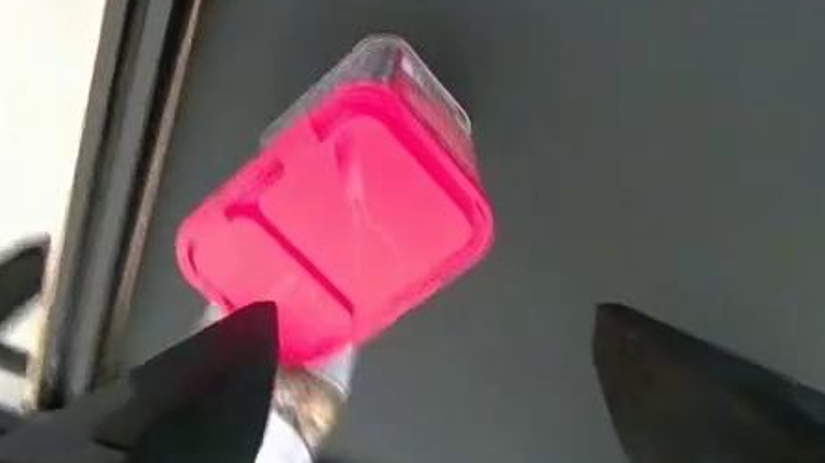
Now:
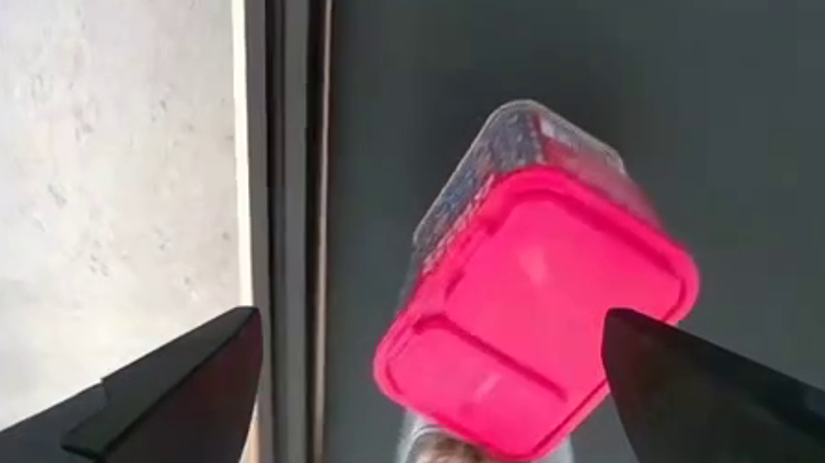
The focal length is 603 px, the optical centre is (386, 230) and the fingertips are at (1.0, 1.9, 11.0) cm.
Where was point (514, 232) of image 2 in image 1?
[340, 142]
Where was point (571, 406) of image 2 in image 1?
[358, 322]
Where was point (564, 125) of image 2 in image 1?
[424, 70]
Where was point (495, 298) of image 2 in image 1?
[308, 202]
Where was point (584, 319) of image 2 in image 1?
[387, 243]
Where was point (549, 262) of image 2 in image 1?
[365, 180]
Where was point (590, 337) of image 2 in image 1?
[390, 261]
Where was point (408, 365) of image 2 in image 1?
[211, 248]
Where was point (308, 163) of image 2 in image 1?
[170, 28]
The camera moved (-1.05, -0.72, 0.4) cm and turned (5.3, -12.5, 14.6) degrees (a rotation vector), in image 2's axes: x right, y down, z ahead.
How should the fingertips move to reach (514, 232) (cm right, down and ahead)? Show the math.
In image 1: (340, 142)
Lens distortion: small
Corrected for the turn = (340, 142) rotated by (-5.3, 12.5, -14.6) degrees = (457, 195)
Disparity in x = 457 - 514 = -57 px
Pixels from centre = 457 - 386 = 71 px
Depth = (focal length * move right - pixels from centre * move ahead) / disparity = (603 * (-1.05) - 71 * 0.4) / (-57) = (-633.15 - 28.4) / (-57) = -661.55 / (-57) = 11.6 cm
Right of the camera = (x - centre x) * depth / focal length = (514 - 386) * 11.6 / 603 = 2.5 cm
Down from the camera = (y - centre y) * depth / focal length = (232 - 230) * 11.6 / 603 = 0.0 cm
From the fingertips = (right, down, depth) - fingertips = (2.5, 0.0, 11.6) - (1.0, 1.9, 11.0) = (1.5, -1.9, 0.6) cm
Would the fingertips close on that exact spot? maybe
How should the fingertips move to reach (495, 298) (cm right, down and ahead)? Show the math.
In image 1: (308, 202)
Lens distortion: small
Corrected for the turn = (308, 202) rotated by (-5.3, 12.5, -14.6) degrees = (441, 261)
Disparity in x = 441 - 495 = -54 px
Pixels from centre = 441 - 386 = 55 px
Depth = (focal length * move right - pixels from centre * move ahead) / disparity = (603 * (-1.05) - 55 * 0.4) / (-54) = (-633.15 - 22) / (-54) = -655.15 / (-54) = 12.1 cm
Right of the camera = (x - centre x) * depth / focal length = (495 - 386) * 12.1 / 603 = 2.2 cm
Down from the camera = (y - centre y) * depth / focal length = (298 - 230) * 12.1 / 603 = 1.4 cm
From the fingertips = (right, down, depth) - fingertips = (2.2, 1.4, 12.1) - (1.0, 1.9, 11.0) = (1.2, -0.5, 1.1) cm
Would the fingertips close on that exact spot? maybe
